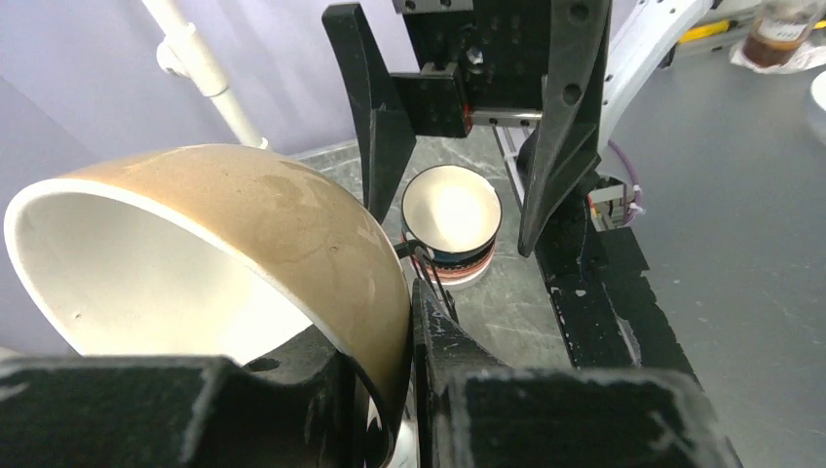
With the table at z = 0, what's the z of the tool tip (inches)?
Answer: 14.7 inches
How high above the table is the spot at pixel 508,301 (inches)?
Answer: 0.0 inches
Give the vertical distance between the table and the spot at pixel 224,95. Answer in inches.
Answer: 10.1 inches
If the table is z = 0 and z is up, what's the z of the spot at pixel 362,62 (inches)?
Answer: 14.8 inches
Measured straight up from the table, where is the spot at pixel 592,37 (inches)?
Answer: 15.4 inches
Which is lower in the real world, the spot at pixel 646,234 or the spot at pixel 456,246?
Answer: the spot at pixel 646,234
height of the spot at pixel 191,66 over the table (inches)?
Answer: 11.8 inches
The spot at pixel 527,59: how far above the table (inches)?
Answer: 14.5 inches
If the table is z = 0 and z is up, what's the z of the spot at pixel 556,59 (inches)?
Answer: 15.1 inches
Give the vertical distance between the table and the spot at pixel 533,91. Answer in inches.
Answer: 13.3 inches
